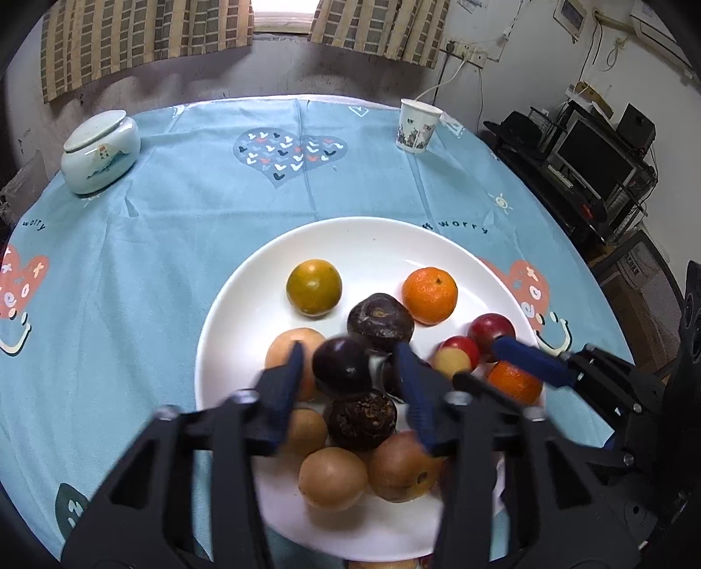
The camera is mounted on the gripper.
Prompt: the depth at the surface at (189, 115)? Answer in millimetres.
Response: ~365 mm.

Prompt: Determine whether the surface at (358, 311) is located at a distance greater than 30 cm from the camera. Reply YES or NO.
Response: NO.

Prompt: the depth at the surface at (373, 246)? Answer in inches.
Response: ~9.0 in.

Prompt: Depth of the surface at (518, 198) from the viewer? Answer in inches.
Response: ~14.9 in.

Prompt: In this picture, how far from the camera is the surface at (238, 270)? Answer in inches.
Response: ~6.7 in.

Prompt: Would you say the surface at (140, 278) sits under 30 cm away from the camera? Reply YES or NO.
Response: YES.

